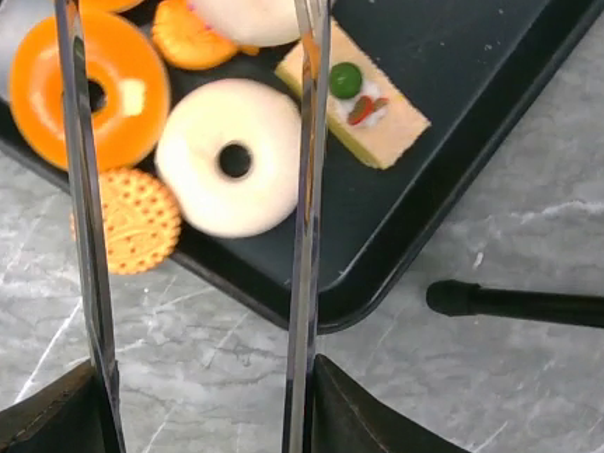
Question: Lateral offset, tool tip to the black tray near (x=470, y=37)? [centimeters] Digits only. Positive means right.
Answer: 11.7

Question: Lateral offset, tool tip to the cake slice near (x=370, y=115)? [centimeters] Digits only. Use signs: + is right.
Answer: 6.3

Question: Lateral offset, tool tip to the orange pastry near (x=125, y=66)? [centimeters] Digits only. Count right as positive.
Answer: -4.0

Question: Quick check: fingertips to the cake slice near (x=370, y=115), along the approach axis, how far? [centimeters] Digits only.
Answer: 12.6

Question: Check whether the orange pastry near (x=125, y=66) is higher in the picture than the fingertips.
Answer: yes

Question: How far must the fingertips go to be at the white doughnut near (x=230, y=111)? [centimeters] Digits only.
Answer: 13.3

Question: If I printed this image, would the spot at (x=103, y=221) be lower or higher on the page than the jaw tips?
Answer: higher

